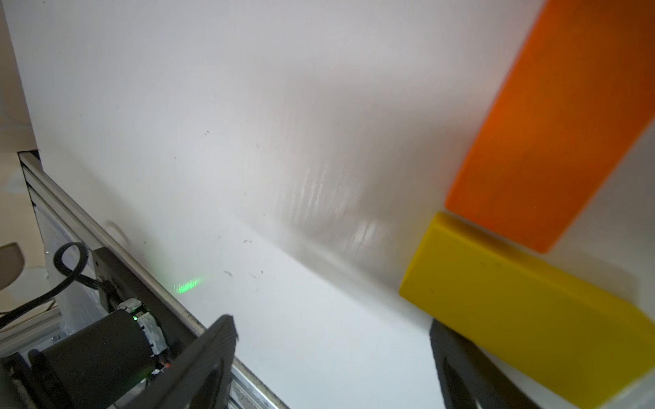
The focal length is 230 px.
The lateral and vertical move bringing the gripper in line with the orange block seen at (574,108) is 6 cm right and 8 cm up.
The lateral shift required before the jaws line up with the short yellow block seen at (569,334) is 7 cm right.
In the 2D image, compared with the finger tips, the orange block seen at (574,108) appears higher.
